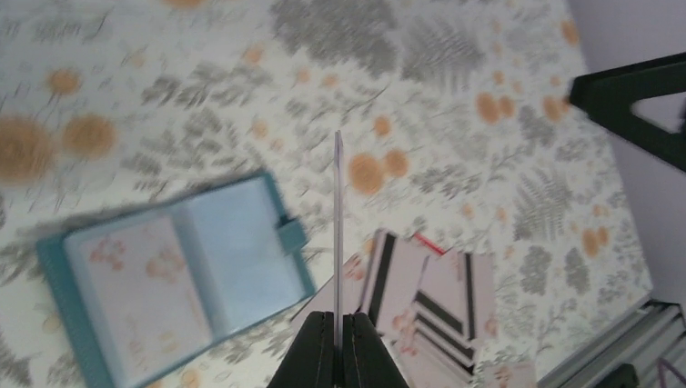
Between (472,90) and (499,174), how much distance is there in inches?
4.20

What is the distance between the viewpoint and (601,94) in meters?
0.151

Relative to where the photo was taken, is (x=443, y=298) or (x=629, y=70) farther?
(x=443, y=298)

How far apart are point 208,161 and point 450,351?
0.280 m

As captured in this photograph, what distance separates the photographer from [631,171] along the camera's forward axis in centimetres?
66.9

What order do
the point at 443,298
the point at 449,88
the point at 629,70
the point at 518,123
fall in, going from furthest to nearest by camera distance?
the point at 518,123 → the point at 449,88 → the point at 443,298 → the point at 629,70

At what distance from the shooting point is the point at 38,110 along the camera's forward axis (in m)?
0.236

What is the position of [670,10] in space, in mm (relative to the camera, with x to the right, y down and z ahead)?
(497, -279, 604)

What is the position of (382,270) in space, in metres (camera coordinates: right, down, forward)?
(0.035, 0.067, 0.351)

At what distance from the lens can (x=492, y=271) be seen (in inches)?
17.10

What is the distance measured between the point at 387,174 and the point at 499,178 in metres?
0.172

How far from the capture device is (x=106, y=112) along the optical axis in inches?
10.11

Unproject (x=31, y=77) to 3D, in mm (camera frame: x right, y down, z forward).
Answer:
(-195, -73, 237)

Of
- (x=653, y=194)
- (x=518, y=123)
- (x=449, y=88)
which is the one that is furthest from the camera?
(x=653, y=194)

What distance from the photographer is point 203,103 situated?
11.57 inches

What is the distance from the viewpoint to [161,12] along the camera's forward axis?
288 mm

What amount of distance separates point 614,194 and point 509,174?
0.264 m

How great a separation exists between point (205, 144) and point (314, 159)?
0.303 ft

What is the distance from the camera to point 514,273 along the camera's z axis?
45.5 cm

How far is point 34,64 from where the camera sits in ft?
0.784

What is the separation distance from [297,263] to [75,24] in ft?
0.743

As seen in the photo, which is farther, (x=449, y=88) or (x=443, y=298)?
(x=449, y=88)

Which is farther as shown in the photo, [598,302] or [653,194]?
[653,194]
